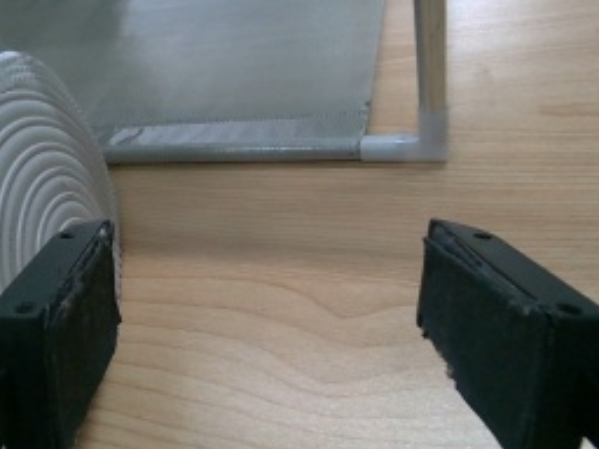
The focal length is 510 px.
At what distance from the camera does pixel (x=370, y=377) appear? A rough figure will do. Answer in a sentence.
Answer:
Relative to the camera, pixel (x=370, y=377) sits at a depth of 17 centimeters.
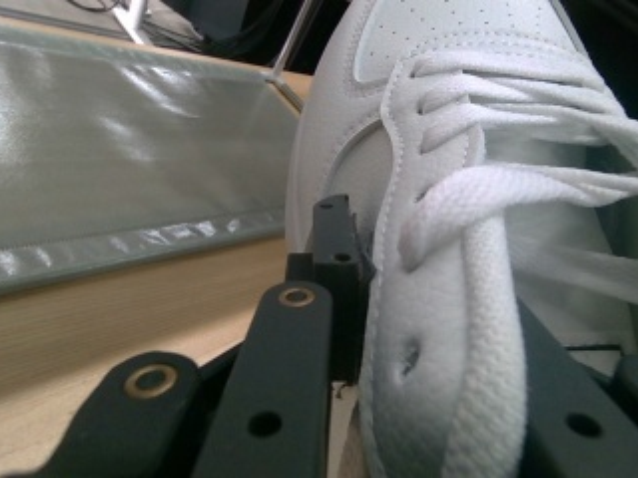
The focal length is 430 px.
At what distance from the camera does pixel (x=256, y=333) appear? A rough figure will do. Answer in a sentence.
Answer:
Relative to the camera, pixel (x=256, y=333) sits at a depth of 7 centimeters.
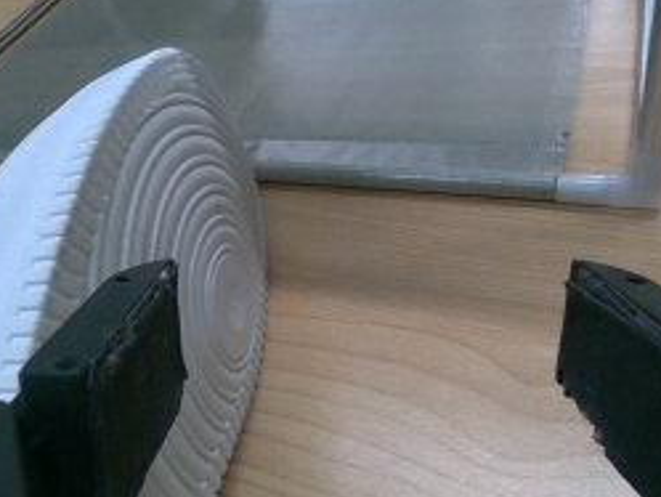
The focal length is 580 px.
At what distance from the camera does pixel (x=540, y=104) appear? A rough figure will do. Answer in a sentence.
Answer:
Relative to the camera, pixel (x=540, y=104) sits at a depth of 26 centimeters.
